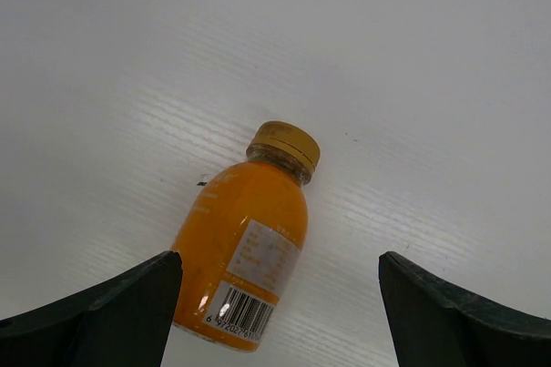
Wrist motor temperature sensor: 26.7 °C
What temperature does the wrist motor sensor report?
26.7 °C
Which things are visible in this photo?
An orange bottle with a barcode label, a pale surface and two dark gripper fingers are visible.
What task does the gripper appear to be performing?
Reaching to grasp a bottle
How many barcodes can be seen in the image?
One barcode
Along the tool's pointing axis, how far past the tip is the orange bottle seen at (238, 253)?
8 millimetres
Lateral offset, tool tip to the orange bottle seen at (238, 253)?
19 millimetres left
